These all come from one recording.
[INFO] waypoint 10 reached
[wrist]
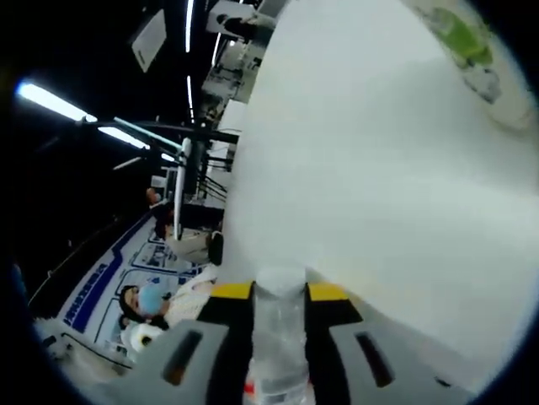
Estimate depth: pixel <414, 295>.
5.5 centimeters.

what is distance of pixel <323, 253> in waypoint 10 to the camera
11.9 centimeters.

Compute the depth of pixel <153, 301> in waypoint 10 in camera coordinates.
53.3 centimeters.

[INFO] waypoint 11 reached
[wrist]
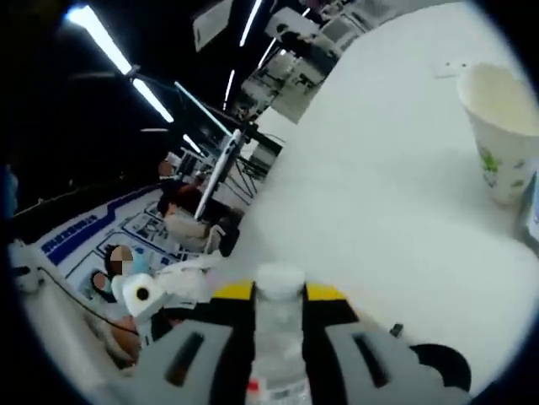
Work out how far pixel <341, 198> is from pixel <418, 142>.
12.4 centimeters.

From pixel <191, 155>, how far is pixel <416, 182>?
530.9 centimeters.

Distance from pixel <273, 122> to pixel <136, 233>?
258.2 centimeters.

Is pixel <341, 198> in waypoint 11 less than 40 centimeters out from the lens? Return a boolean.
True

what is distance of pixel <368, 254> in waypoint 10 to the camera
8.6 centimeters.

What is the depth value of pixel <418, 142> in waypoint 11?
14.3 centimeters.

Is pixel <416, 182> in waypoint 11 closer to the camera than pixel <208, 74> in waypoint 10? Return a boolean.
True

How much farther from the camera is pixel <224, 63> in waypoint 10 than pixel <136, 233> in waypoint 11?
167.5 centimeters.

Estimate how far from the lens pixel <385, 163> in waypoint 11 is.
17.9 centimeters.

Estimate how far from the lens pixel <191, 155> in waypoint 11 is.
453.4 centimeters.

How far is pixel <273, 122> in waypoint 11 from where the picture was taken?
174.5 centimeters.

